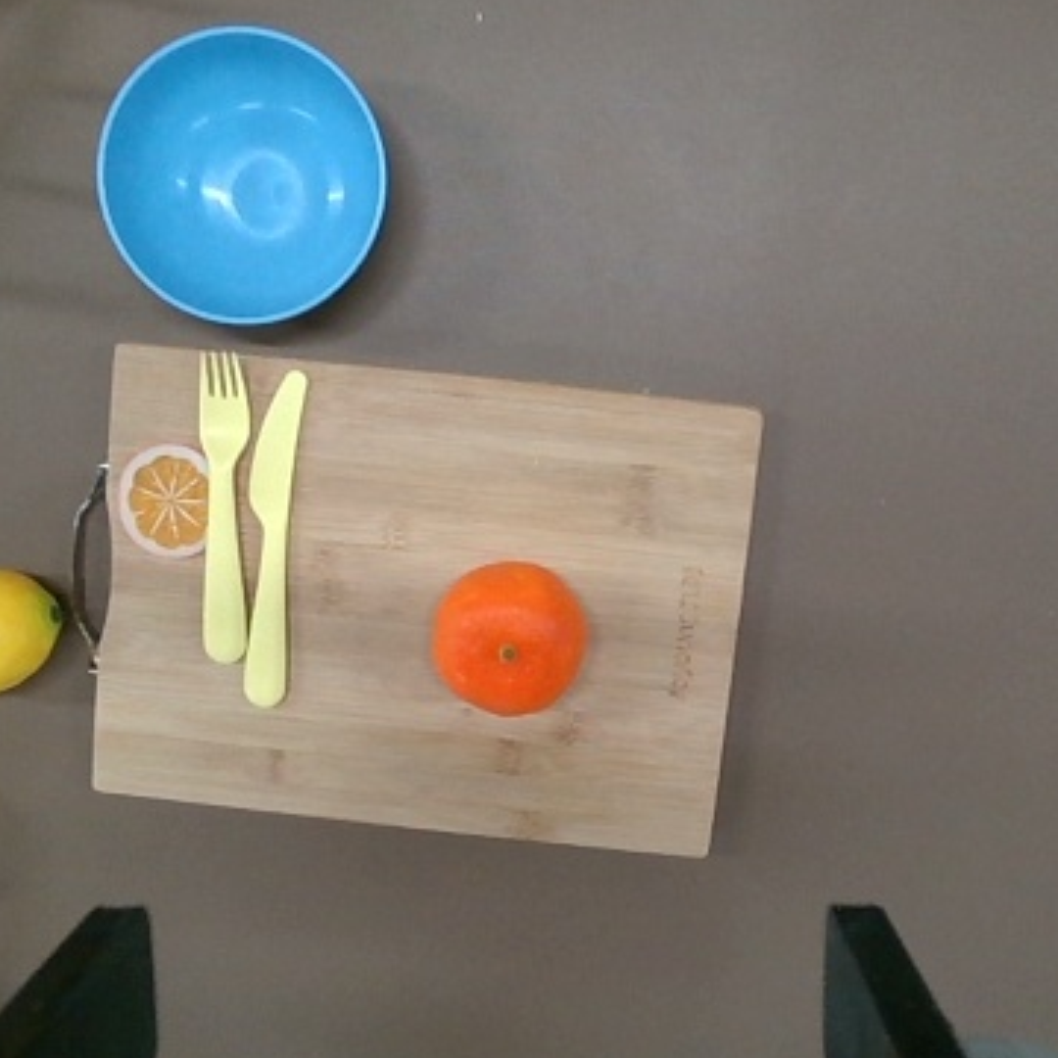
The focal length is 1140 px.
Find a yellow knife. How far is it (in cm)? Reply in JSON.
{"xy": [271, 480], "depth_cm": 57.4}
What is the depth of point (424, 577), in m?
0.58
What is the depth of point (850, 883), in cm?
60.4
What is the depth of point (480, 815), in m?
0.59
